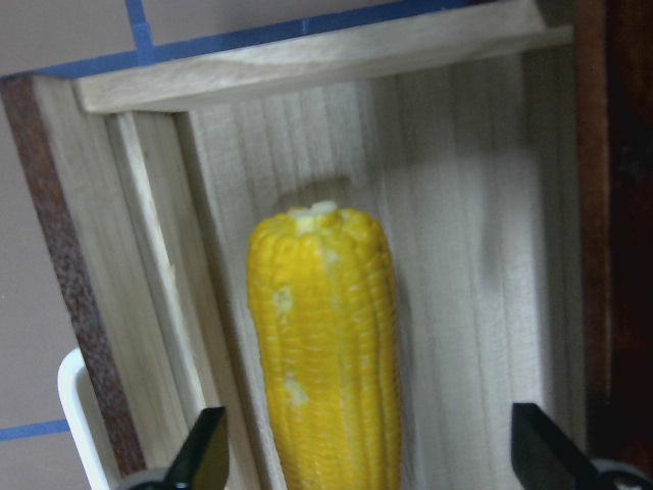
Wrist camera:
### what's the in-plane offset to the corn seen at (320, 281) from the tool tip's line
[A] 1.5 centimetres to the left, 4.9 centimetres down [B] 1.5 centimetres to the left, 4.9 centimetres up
B

